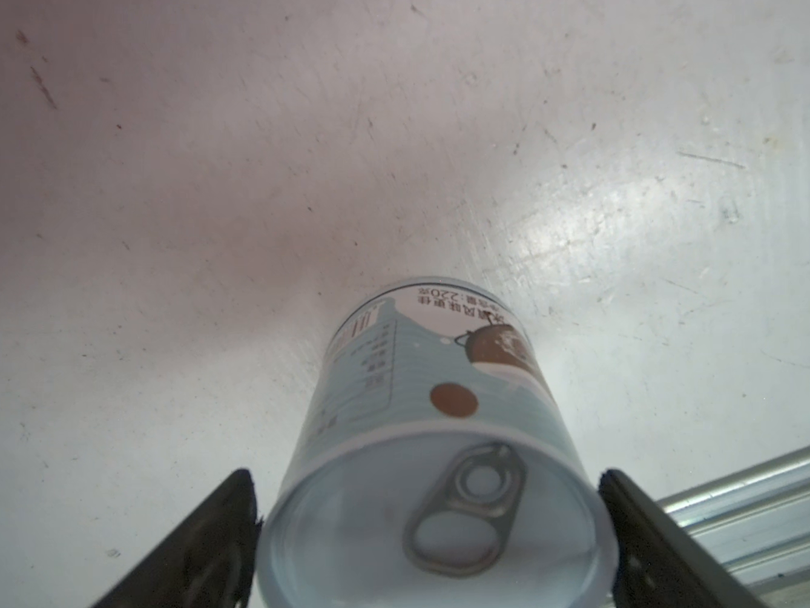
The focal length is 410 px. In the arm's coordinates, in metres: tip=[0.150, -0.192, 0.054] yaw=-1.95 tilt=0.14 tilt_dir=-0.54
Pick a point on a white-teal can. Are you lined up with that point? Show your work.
White-teal can: pixel (431, 410)
Where the gripper would land: (418, 371)
Gap right in the picture ~ 0.002 m
Gap up in the picture ~ 0.027 m (as if seen from straight overhead; perspective puts the point's pixel below the landing spot)
Picture right, in the arm's axes = (cos(yaw), sin(yaw)) = (cos(-1.95), sin(-1.95)) = (-0.370, -0.929)
Picture up, in the arm's axes = (-sin(yaw), cos(yaw)) = (0.929, -0.370)
Move = gap right * picture right + gap up * picture up = 0.002 * (-0.370, -0.929) + 0.027 * (0.929, -0.370) = (0.024, -0.012) m
Goal = tip + move = (0.150, -0.192) + (0.024, -0.012) = (0.174, -0.204) m
Length of the move = sqrt(0.024**2 + (-0.012)**2) = 0.027 m
Lined up (within 0.02 m)? 0.027 >= 0.02, so no
